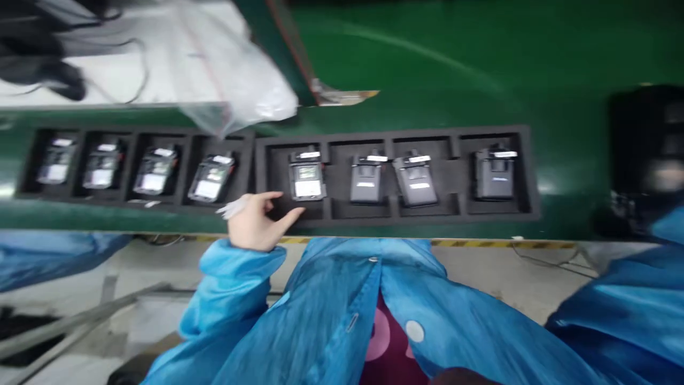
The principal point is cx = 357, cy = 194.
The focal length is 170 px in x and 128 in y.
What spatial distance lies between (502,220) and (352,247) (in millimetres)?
281

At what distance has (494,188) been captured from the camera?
283mm

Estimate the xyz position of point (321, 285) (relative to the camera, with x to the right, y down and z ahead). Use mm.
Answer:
(-49, 163, 225)

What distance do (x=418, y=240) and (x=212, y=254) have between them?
0.410m

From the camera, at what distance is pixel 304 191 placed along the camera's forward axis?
307mm

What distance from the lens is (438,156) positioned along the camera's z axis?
1.038ft

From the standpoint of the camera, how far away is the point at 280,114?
0.283m

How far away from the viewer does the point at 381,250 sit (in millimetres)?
344

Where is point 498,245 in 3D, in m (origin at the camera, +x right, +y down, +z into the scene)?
(0.869, 0.418, 1.026)

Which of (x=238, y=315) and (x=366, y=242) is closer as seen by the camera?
(x=238, y=315)

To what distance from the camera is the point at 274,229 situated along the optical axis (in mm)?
247

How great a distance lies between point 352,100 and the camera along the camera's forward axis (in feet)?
1.128

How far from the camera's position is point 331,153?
31.7 cm

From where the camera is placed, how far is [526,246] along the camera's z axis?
1.021 m

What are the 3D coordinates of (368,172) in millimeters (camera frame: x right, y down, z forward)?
(18, -49, 289)

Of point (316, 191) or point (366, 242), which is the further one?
point (366, 242)

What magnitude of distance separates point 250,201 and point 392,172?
23.5 cm

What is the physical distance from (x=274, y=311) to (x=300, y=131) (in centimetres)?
40.2

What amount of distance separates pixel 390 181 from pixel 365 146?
10.1 centimetres

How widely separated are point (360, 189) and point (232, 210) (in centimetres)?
19.6
